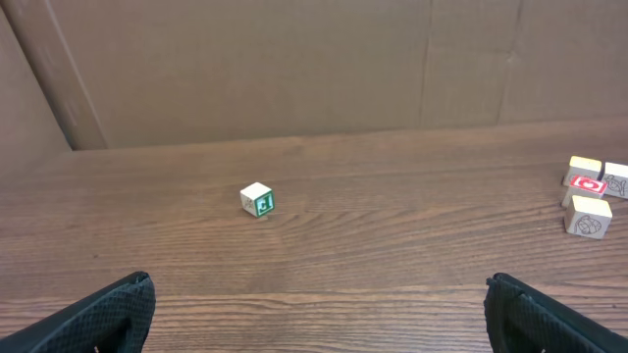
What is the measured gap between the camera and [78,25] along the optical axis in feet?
1.89

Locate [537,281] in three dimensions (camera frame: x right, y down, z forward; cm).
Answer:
(20.0, 9.4, 28.5)

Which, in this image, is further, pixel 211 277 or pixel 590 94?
pixel 590 94

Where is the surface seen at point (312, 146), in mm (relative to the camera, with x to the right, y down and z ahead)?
(-6, -56, 574)

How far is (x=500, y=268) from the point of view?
30.1 cm

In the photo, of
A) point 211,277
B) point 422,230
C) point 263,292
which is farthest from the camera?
point 422,230

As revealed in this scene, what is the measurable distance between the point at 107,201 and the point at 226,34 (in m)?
0.34

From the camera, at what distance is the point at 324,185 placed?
45.5 cm

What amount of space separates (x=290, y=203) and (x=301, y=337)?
0.638ft

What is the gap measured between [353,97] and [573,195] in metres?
0.36

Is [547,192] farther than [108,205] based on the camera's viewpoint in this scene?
No

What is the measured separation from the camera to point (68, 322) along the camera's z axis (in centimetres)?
6.4

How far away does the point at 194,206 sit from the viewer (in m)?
0.44

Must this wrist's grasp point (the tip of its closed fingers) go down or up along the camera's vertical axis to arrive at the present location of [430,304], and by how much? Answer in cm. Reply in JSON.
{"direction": "down", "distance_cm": 7.6}

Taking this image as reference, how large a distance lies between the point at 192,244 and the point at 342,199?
0.19m

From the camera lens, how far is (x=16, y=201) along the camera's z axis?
0.49 metres

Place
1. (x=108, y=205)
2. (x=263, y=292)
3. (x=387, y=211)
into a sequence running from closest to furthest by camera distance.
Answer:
(x=263, y=292) < (x=387, y=211) < (x=108, y=205)

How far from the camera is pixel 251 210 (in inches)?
15.87

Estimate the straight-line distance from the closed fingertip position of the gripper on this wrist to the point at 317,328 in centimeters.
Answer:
19.1

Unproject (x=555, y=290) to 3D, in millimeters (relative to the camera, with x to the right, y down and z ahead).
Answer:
(210, 99, 275)

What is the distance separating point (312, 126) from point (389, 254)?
1.171 ft

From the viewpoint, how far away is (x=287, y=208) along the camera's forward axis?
1.367 ft

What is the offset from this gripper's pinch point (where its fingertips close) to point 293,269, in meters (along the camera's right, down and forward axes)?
(-0.021, 0.059, 0.227)

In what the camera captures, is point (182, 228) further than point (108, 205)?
No

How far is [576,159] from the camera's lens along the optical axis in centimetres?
40.2

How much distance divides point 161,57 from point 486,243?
605 millimetres

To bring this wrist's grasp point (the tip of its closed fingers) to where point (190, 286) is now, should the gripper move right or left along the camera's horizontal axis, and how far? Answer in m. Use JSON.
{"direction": "left", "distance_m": 0.122}
